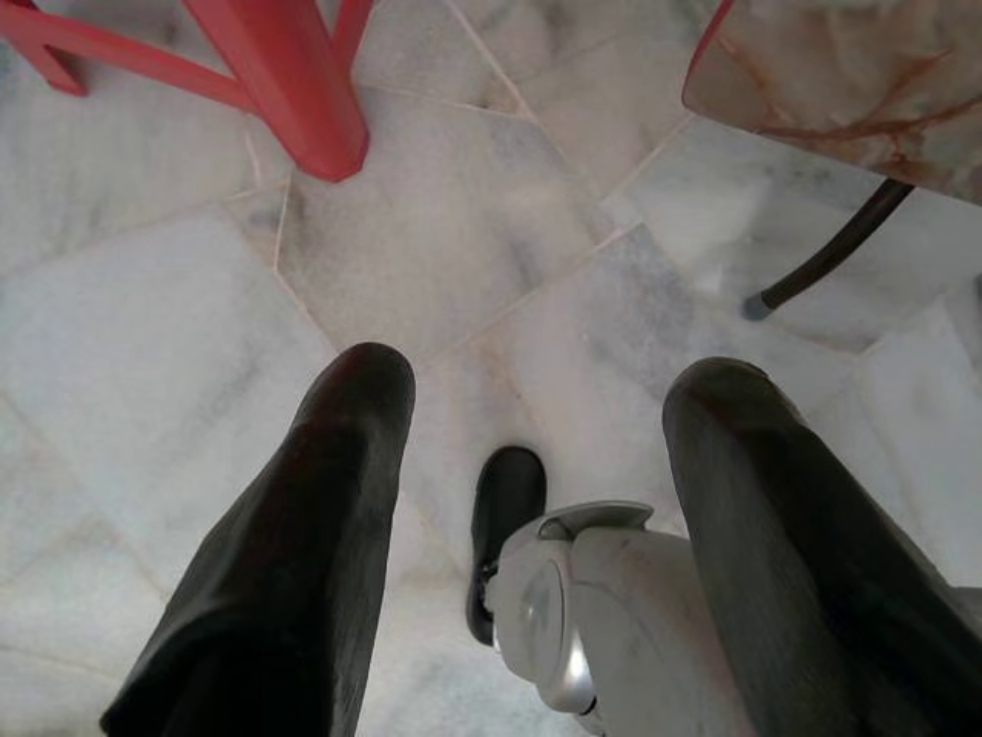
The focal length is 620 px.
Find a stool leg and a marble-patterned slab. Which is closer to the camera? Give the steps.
Stool leg: at (273, 45), depth ~ 44.7 cm
Marble-patterned slab: at (465, 211), depth ~ 65.9 cm
Compare the depths: 44.7 < 65.9
Closer to the camera: stool leg
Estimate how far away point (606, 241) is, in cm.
66.3
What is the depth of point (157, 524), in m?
0.640
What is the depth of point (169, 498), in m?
0.641
